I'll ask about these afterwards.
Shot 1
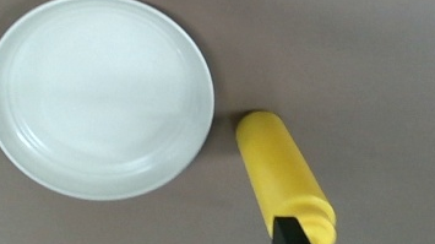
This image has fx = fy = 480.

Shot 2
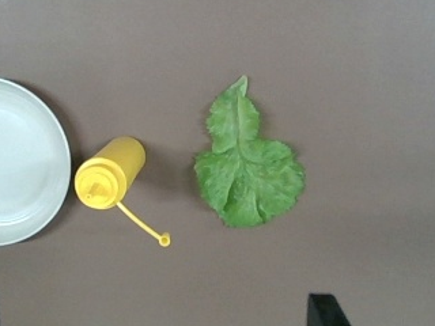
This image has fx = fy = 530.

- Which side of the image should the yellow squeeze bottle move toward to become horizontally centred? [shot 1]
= left
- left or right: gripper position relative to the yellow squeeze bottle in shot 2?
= right
